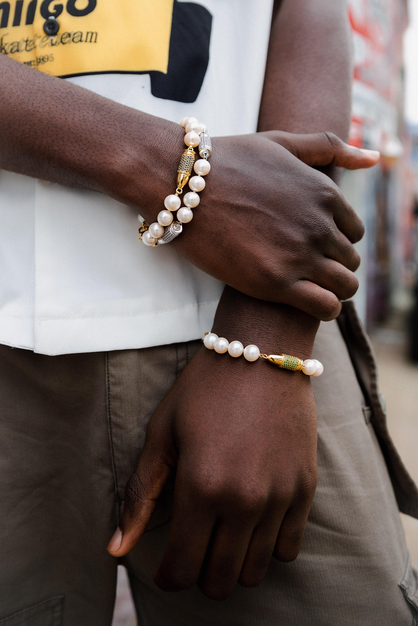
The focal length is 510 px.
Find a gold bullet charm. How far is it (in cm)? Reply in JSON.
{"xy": [185, 168], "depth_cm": 28.1}
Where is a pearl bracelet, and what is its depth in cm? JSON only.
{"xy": [195, 183], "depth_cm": 27.9}
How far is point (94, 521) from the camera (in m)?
0.327
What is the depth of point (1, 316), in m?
0.302
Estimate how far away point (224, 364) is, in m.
0.289
